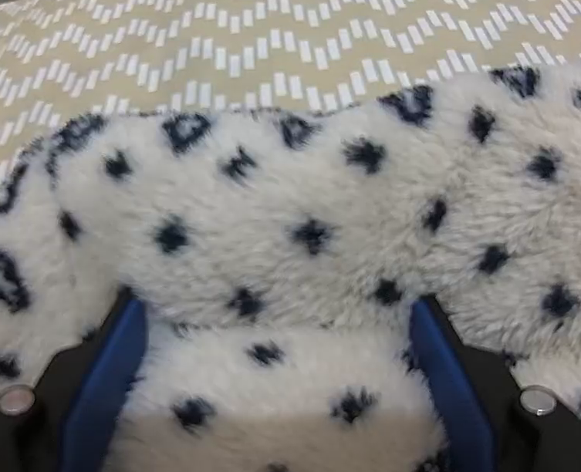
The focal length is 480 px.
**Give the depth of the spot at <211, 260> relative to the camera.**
0.107 metres

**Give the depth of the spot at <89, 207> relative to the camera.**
0.109 metres

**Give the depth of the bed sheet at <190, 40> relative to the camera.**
0.227 metres

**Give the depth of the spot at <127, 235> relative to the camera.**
0.109 metres

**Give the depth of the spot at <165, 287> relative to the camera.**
0.109 metres

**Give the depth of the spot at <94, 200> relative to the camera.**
0.109 metres

